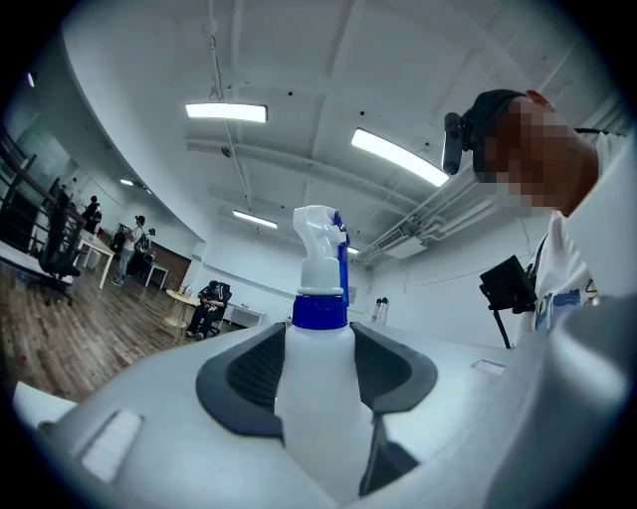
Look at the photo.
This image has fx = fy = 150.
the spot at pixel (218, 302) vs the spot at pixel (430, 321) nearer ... The spot at pixel (430, 321).
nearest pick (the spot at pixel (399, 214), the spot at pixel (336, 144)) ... The spot at pixel (336, 144).
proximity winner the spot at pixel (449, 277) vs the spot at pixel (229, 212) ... The spot at pixel (449, 277).
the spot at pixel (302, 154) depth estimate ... 2.4 m.
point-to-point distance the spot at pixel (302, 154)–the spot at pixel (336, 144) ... 0.7 m.
